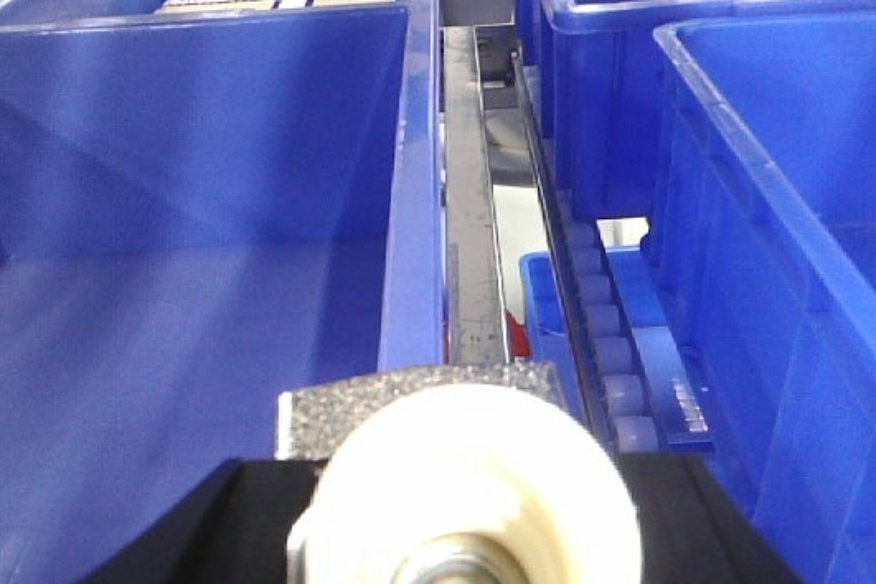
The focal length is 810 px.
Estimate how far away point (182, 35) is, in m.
0.527
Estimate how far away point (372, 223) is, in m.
0.614
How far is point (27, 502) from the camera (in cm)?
43.6
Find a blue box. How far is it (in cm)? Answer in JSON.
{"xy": [190, 221], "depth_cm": 61.5}
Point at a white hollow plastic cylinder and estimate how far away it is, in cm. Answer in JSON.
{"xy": [484, 464], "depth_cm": 9.1}
